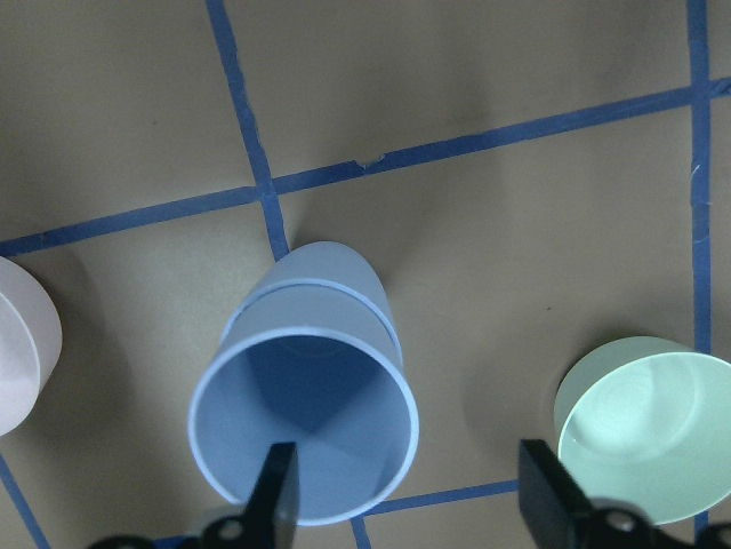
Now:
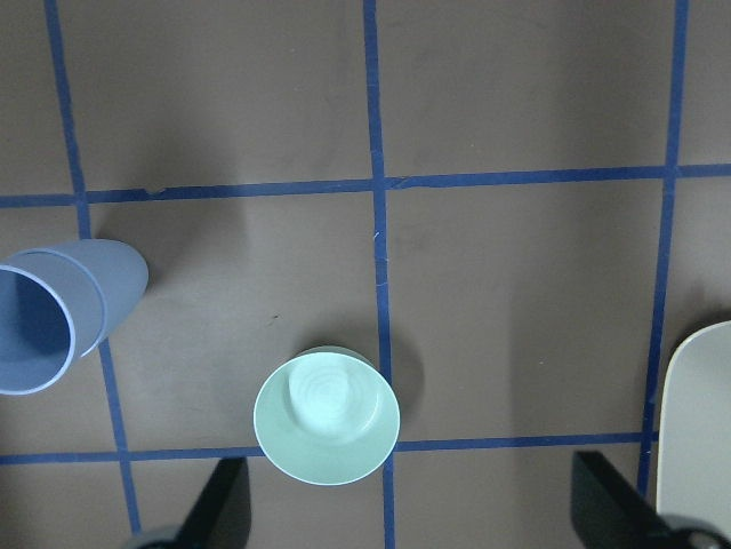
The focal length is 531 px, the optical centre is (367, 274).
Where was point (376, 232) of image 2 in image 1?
[695, 166]
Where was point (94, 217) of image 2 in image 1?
[288, 215]
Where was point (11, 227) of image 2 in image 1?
[175, 245]
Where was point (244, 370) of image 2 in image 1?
[508, 384]
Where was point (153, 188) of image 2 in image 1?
[367, 157]
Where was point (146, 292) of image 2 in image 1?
hidden
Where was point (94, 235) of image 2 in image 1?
[292, 239]
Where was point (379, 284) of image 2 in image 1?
[698, 240]
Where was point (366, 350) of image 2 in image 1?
[675, 333]
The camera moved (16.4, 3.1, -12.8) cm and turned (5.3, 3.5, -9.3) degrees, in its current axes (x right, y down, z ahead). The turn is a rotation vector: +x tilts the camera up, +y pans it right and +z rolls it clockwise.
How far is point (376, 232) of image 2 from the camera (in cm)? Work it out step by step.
In image 1: (695, 166)
Lens distortion: small
Corrected for the turn = (695, 166) rotated by (-5.3, -3.5, 9.3) degrees = (658, 268)
Parallax in x = 658 - 376 = 282 px
Pixels from centre = 658 - 367 = 291 px
Depth = (focal length * move right - pixels from centre * move ahead) / parallax = (531 * 16.4 - 291 * (-12.8)) / 282 = (8708.4 - (-3724.8)) / 282 = 12433.2 / 282 = 44.1 cm
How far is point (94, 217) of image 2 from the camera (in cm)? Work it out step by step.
In image 1: (288, 215)
Lens distortion: small
Corrected for the turn = (288, 215) rotated by (-5.3, -3.5, 9.3) degrees = (262, 249)
Parallax in x = 262 - 94 = 168 px
Pixels from centre = 262 - 367 = -105 px
Depth = (focal length * move right - pixels from centre * move ahead) / parallax = (531 * 16.4 - (-105) * (-12.8)) / 168 = (8708.4 - 1344) / 168 = 7364.4 / 168 = 43.8 cm
